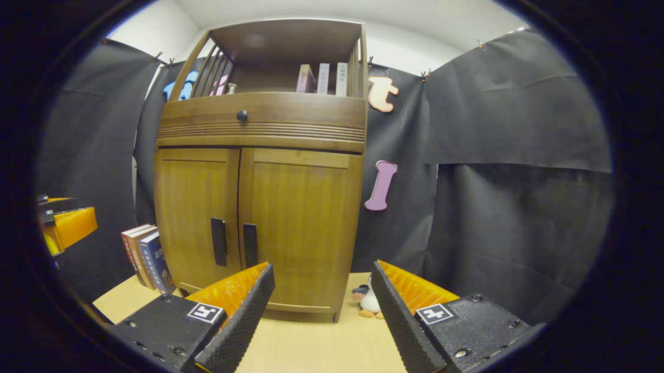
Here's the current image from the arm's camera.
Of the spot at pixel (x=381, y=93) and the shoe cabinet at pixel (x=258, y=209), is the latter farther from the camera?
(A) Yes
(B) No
(B) No
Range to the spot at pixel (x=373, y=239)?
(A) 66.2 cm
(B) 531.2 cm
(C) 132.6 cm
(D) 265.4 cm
(C) 132.6 cm
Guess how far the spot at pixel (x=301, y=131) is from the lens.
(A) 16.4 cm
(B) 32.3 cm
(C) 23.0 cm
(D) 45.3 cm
(D) 45.3 cm
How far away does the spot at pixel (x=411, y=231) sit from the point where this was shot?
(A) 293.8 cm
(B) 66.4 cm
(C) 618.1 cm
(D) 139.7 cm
(D) 139.7 cm
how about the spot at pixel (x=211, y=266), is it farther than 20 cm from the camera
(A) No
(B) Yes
(B) Yes
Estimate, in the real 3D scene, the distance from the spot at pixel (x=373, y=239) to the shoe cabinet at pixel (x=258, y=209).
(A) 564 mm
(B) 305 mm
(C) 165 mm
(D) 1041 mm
(D) 1041 mm
